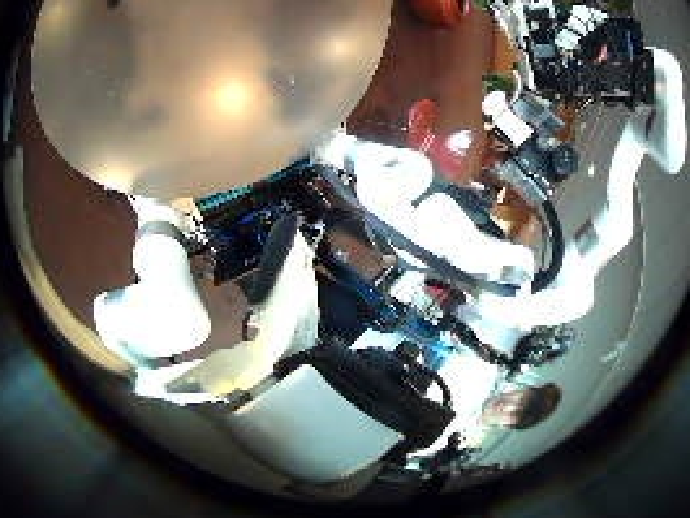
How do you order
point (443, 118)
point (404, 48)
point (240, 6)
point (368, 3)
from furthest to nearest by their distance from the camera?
1. point (443, 118)
2. point (404, 48)
3. point (368, 3)
4. point (240, 6)

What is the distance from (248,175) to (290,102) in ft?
0.56

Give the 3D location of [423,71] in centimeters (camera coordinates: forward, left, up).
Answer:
(126.8, -84.2, 180.3)

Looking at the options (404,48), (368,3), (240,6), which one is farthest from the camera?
(404,48)

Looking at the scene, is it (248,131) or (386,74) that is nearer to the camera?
(248,131)

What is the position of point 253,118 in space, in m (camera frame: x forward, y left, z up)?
(0.276, 0.177, 0.229)

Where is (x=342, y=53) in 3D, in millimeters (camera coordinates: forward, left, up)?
(260, 15, 423)

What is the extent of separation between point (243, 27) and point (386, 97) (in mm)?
1591

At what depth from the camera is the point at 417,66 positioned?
3.900 ft

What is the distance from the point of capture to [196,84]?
7.08 inches

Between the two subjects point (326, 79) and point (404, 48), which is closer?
point (326, 79)

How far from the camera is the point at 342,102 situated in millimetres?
355

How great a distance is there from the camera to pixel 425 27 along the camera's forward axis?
0.87 m

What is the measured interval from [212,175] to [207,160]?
0.107 ft

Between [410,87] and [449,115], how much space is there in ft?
4.24

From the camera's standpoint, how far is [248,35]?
15.5 cm

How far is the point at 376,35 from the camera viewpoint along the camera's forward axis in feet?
0.84

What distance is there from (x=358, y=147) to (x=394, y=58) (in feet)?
4.98

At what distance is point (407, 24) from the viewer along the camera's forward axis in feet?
2.57

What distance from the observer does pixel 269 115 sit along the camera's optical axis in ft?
0.95

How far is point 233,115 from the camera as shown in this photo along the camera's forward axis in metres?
0.25

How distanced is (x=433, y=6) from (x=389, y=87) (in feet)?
2.79

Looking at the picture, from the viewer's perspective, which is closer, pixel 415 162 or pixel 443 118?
pixel 415 162
